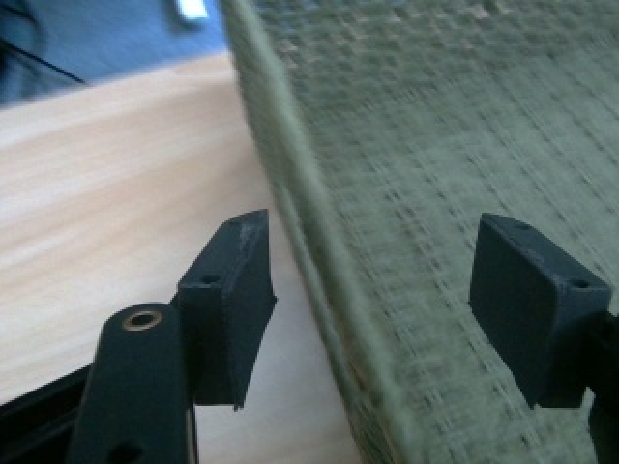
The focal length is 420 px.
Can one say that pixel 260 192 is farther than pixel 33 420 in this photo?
Yes

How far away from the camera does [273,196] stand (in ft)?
0.761

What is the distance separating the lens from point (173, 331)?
0.068 m

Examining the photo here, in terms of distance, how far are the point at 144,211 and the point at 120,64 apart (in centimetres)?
123.4

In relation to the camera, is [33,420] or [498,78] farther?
[498,78]

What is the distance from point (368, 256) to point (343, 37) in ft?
0.363

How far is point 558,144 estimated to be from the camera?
0.764ft

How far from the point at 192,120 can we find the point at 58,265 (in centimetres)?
11.3

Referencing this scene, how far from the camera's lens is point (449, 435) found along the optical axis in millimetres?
164

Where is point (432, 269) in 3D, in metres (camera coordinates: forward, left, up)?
(0.200, -0.060, -0.018)

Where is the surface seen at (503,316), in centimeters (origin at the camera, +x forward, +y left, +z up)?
(9.2, -4.4, -1.9)

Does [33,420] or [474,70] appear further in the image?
[474,70]

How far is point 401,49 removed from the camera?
0.748 ft

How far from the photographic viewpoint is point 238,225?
3.89 inches

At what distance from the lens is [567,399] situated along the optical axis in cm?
7.8

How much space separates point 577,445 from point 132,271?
213 mm

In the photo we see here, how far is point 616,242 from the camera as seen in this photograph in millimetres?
200

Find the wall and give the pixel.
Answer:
(312, 252)
